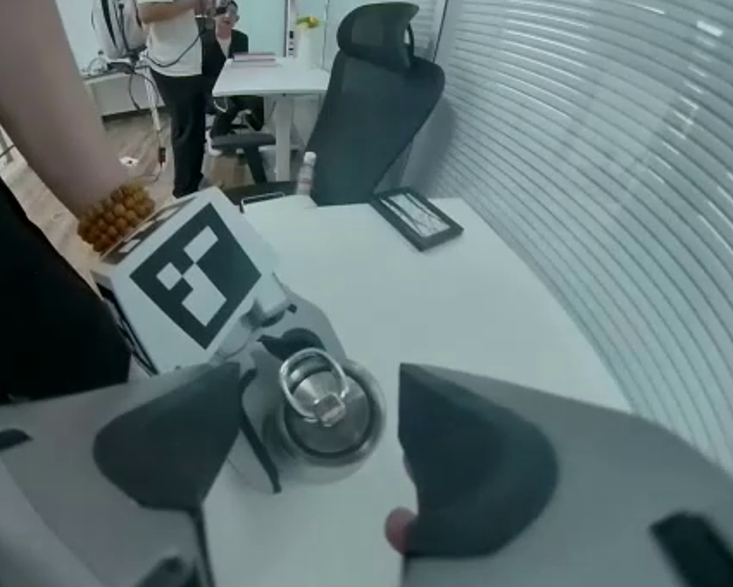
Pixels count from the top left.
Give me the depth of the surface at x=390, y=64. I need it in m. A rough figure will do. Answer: The camera is 0.49 meters from the surface at x=390, y=64.
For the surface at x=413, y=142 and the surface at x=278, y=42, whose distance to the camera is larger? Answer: Probably the surface at x=278, y=42.
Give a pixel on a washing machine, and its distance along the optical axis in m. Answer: This image doesn't seem to have a washing machine in it.
